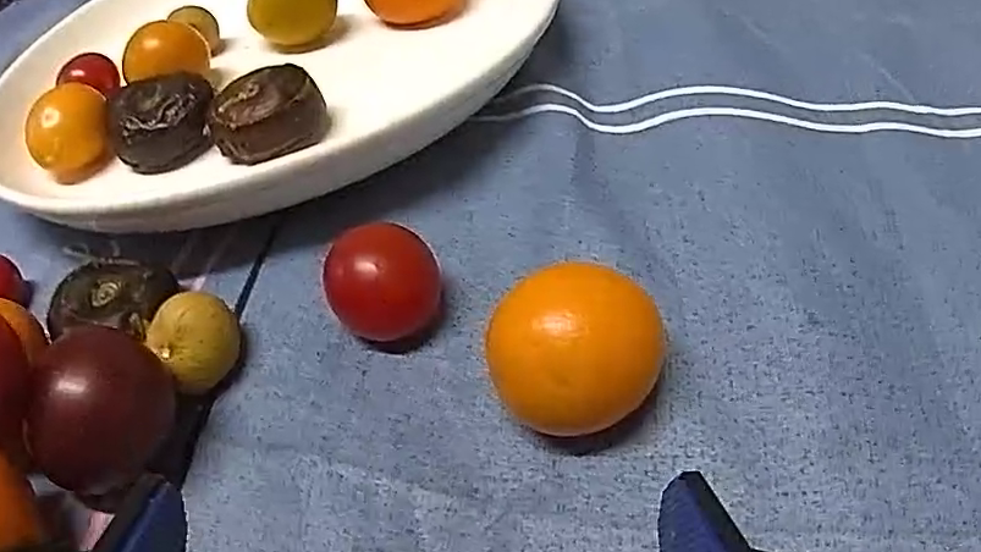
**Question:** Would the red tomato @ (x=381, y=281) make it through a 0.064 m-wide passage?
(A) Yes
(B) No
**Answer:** A

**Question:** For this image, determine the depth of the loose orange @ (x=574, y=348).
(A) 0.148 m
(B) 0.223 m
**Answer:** A

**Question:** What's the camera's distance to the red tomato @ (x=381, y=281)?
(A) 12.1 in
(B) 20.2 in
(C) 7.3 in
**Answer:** C

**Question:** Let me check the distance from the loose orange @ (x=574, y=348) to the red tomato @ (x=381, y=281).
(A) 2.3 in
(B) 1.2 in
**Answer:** A

